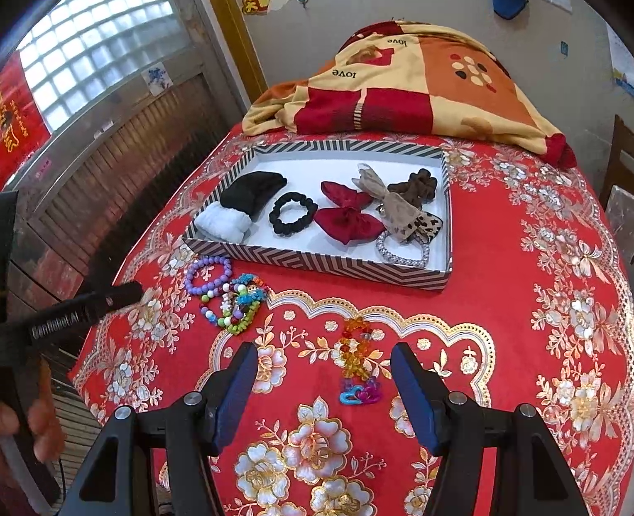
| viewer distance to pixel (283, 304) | 263 millimeters. |
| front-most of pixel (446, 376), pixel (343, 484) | Pixel (343, 484). |
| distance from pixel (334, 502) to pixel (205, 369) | 186 millimeters. |
